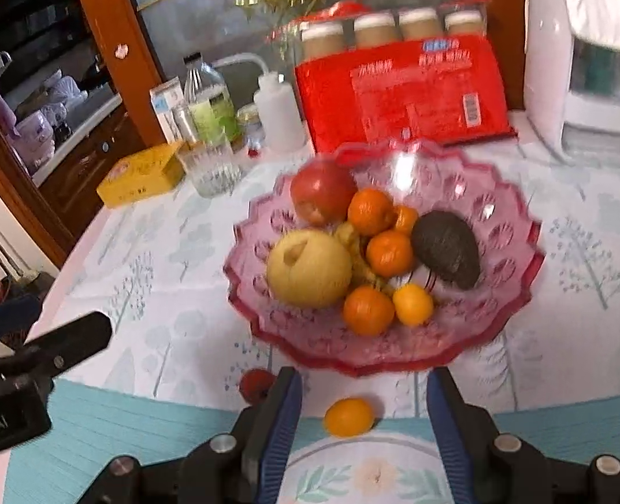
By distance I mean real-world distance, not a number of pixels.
- direct distance the spot at (304, 40)–the spot at (527, 241): 0.358 m
- farther one between the spot at (304, 40) and the spot at (589, 237): the spot at (304, 40)
- the spot at (459, 177) vs the spot at (104, 188) farther: the spot at (104, 188)
